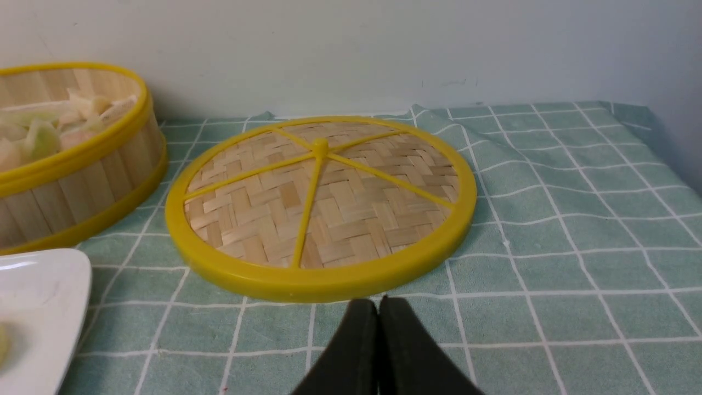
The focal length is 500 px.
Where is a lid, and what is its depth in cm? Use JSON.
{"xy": [321, 208], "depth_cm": 37.1}
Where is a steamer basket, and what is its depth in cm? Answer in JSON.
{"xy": [77, 181], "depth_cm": 37.9}
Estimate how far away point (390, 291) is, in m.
0.336
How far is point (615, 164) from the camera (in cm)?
45.4
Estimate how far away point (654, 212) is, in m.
0.394
